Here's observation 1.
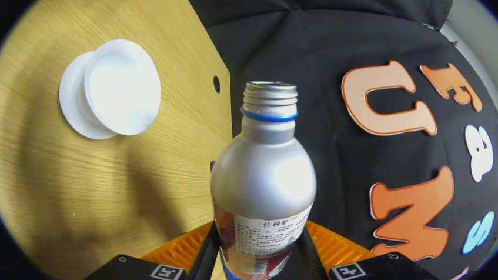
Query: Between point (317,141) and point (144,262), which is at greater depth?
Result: point (317,141)
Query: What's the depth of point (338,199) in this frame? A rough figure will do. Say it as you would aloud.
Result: seventeen inches
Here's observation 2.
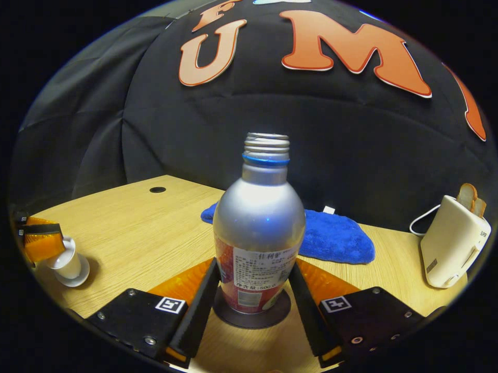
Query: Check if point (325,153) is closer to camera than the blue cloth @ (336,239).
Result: nope
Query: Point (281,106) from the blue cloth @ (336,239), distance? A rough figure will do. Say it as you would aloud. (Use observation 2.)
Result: thirteen inches
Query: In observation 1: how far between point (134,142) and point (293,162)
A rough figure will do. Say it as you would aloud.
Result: nine inches
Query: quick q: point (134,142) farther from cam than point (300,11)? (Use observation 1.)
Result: nope
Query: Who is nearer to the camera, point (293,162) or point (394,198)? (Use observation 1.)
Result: point (293,162)
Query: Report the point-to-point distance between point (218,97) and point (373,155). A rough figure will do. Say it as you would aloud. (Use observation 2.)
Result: sixteen inches
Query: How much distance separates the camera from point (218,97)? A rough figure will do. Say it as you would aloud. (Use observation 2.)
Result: fifteen inches
